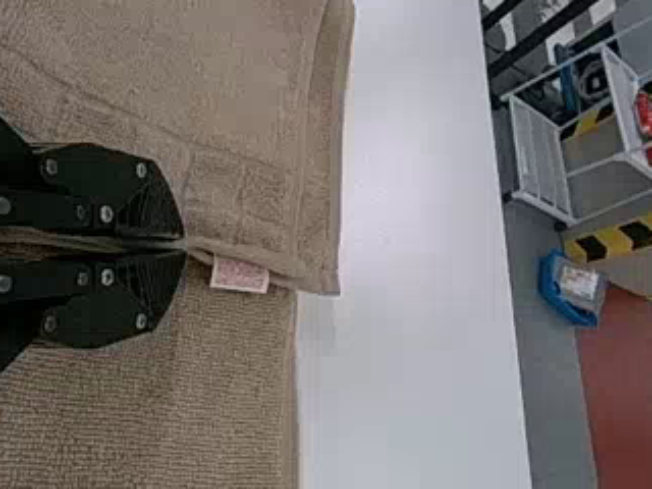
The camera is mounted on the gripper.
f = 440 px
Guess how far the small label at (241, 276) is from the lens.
About 21 cm.

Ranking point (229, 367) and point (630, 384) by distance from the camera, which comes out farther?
Point (630, 384).

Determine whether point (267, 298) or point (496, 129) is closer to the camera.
Point (267, 298).

